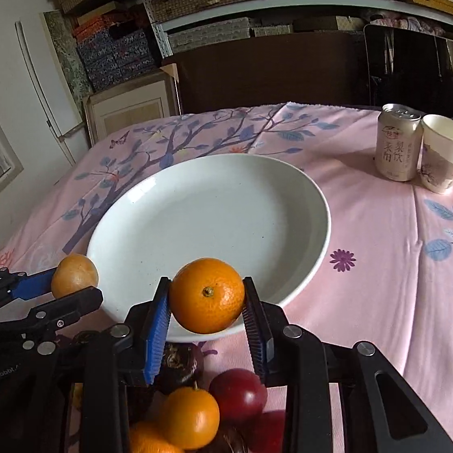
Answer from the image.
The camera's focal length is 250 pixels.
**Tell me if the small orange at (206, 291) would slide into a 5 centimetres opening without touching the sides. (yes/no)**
yes

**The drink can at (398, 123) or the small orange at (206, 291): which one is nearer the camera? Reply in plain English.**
In the depth comparison of the drink can at (398, 123) and the small orange at (206, 291), the closer one is the small orange.

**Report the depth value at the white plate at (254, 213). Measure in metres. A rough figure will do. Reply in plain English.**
The white plate at (254, 213) is at a depth of 0.28 metres.

